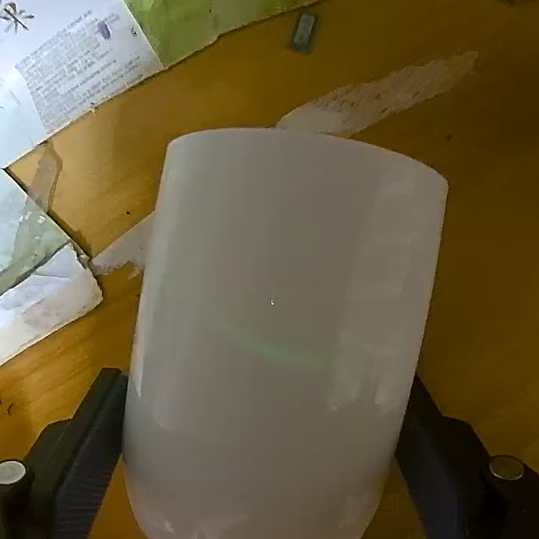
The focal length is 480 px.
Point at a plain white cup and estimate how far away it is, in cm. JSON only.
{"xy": [291, 255], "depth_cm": 7.7}
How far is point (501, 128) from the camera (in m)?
0.145
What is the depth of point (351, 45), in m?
0.153
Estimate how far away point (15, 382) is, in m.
0.162
